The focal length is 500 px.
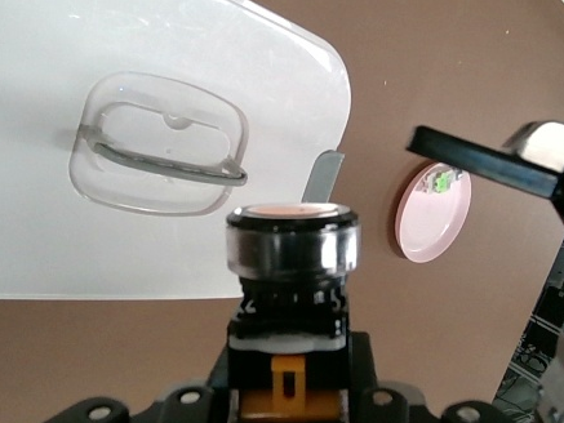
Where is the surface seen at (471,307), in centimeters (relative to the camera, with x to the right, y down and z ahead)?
(41.3, 20.9, 106.4)

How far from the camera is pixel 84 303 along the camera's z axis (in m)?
0.537

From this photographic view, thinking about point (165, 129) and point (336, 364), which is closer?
point (336, 364)

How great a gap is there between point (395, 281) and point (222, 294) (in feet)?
1.599

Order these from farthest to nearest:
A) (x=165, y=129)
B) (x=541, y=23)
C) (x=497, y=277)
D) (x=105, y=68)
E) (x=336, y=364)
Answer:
1. (x=497, y=277)
2. (x=541, y=23)
3. (x=165, y=129)
4. (x=105, y=68)
5. (x=336, y=364)

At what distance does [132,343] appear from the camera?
588 millimetres

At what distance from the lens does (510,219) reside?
103.0 centimetres

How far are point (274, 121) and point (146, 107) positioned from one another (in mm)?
106

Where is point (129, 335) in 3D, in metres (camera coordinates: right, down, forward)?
(-0.169, 0.139, 0.583)

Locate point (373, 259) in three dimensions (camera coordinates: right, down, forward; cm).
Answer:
(14.8, 7.7, 79.7)

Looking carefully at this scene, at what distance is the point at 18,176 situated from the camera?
31.2 cm

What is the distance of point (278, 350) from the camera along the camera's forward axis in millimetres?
121

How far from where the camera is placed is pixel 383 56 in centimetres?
65.0

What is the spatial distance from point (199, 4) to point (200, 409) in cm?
28.5

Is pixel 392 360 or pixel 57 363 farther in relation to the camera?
pixel 392 360

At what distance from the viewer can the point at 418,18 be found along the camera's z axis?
66.2 centimetres

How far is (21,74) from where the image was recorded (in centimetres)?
29.1

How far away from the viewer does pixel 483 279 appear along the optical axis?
104.8 cm

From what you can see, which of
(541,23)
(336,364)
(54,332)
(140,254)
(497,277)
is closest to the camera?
(336,364)

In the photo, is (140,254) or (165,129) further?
(140,254)

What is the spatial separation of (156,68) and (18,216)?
0.411ft

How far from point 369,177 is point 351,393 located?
0.610m

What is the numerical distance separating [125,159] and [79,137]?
33 millimetres
